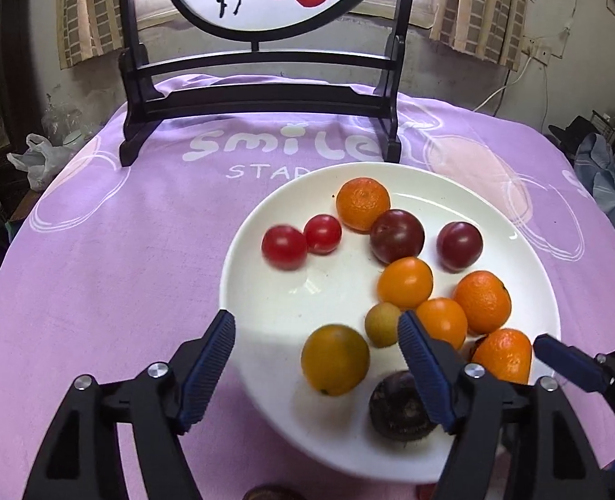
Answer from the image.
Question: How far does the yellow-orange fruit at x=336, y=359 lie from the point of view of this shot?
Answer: 13.2 centimeters from the camera.

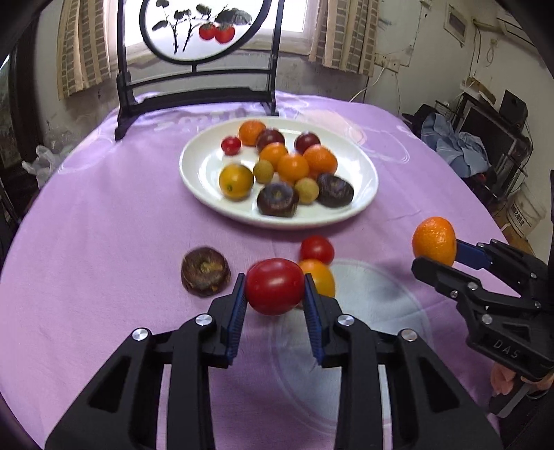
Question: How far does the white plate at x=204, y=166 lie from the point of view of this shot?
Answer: 26.4 centimeters from the camera.

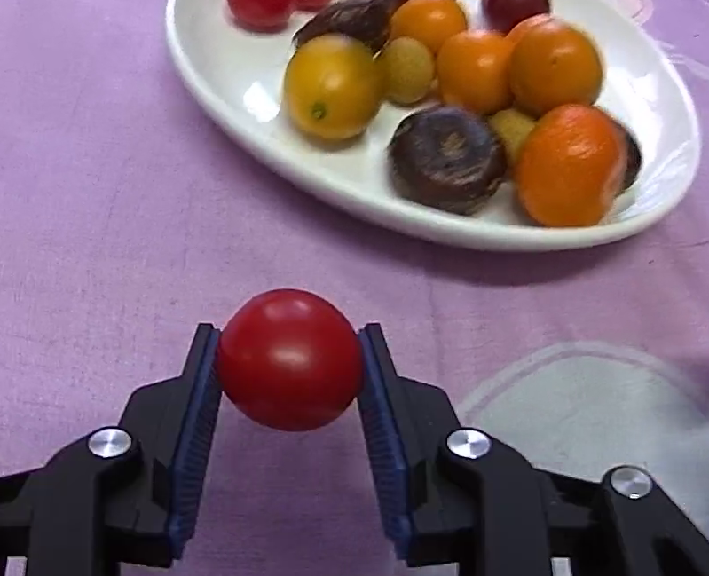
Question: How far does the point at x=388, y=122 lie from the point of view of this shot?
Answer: 21.6 centimeters from the camera.

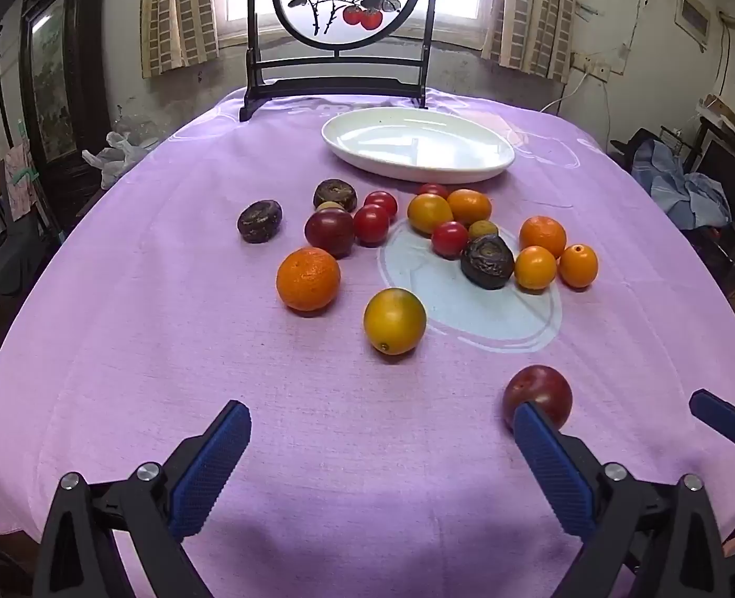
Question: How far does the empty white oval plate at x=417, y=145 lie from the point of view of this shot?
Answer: 41.7 centimeters from the camera.

